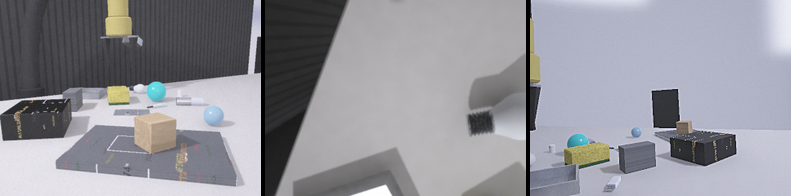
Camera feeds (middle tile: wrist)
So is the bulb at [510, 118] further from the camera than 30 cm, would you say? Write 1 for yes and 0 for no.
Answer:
0
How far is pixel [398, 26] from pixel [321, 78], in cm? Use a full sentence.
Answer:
The direct distance between pixel [398, 26] and pixel [321, 78] works out to 7 cm.
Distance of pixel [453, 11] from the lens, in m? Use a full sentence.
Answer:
In this image, the depth of pixel [453, 11] is roughly 0.14 m.
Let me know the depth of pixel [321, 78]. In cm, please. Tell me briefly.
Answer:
Pixel [321, 78] lies at roughly 17 cm from the camera.
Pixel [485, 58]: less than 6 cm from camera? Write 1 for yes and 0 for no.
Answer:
0
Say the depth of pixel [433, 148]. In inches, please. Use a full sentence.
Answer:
The estimated depth of pixel [433, 148] from the camera is 7 in.
